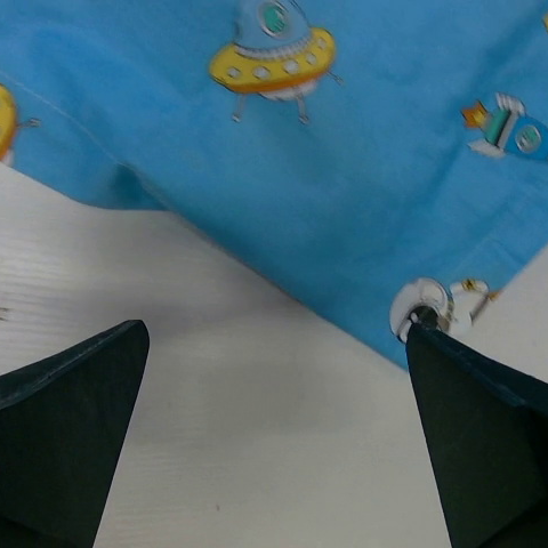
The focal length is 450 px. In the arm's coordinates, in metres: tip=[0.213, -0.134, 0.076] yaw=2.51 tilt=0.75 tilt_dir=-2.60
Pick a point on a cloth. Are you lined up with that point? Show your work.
Cloth: at (385, 154)
Spot straight below the gripper: (235, 292)
Offset right in the image ≈ 0.074 m
Offset up in the image ≈ 0.063 m
Image right, in the arm's axes = (cos(yaw), sin(yaw)) = (cos(2.51), sin(2.51)) = (-0.807, 0.590)
Image up, in the arm's axes = (-sin(yaw), cos(yaw)) = (-0.590, -0.807)
Move = offset right × image right + offset up × image up = 0.074 × (-0.807, 0.590) + 0.063 × (-0.590, -0.807) = (-0.097, -0.007) m
Target = tip + move = (0.213, -0.134) + (-0.097, -0.007) = (0.116, -0.141) m
Distance to move = √((-0.097)² + (-0.007)²) = 0.097 m
Lined up (within 0.02 m)? 0.097 ≥ 0.02, so no
